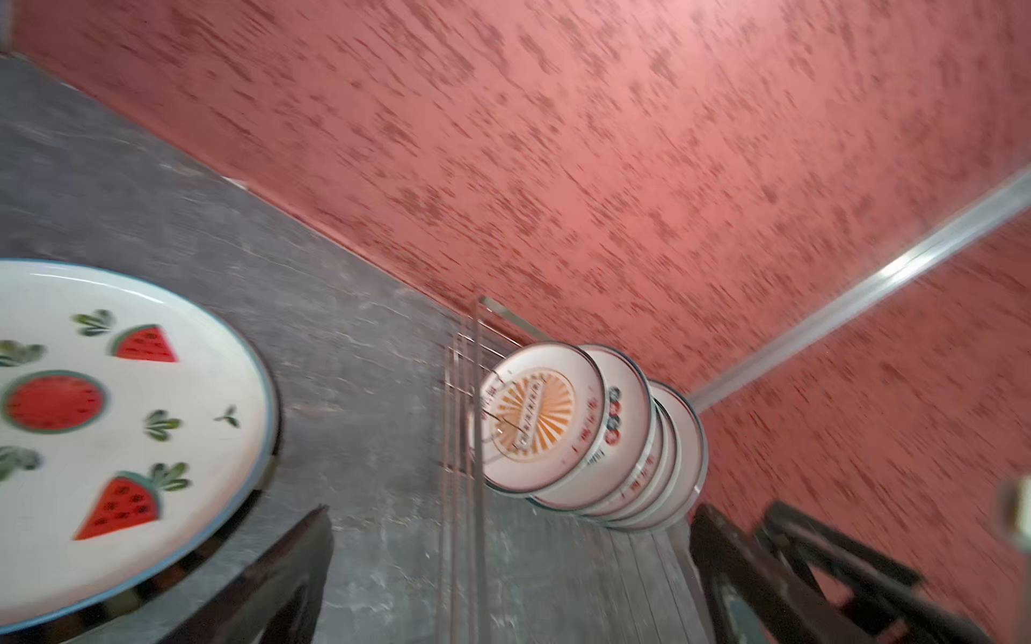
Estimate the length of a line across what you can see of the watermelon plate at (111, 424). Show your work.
True size ≈ 19.8 cm
Edges: (140, 279), (140, 583)
Size in the image = 583 − 279 = 304 px
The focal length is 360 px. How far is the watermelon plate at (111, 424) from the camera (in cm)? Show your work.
Distance from the camera = focal length × true size ÷ size in the image = 360 × 19.8 ÷ 304 = 23.4 cm
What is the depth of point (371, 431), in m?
0.379
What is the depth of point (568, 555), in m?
0.461
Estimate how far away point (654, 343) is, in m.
0.763
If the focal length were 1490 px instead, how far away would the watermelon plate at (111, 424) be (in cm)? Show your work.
Distance from the camera = focal length × true size ÷ size in the image = 1490 × 19.8 ÷ 304 = 97.0 cm
